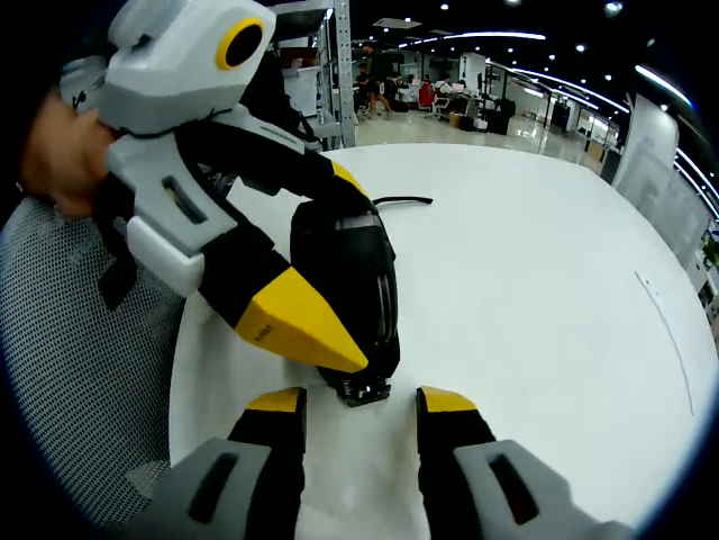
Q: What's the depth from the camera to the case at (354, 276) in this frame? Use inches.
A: about 3.6 in
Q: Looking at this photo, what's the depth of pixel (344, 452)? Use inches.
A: about 4.0 in
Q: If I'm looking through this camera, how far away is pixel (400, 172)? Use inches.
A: about 12.6 in
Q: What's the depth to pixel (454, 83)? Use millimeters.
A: about 3353 mm
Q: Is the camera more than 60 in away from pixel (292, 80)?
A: no
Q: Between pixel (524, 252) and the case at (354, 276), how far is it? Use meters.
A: about 0.202 m
